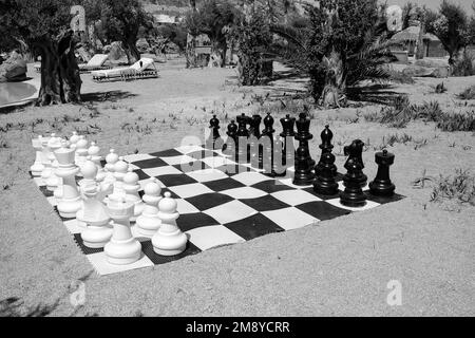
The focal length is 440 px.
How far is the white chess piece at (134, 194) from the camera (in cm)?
324.7
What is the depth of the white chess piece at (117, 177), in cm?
344.9
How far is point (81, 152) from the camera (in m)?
4.082
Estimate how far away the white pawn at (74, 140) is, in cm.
423.0
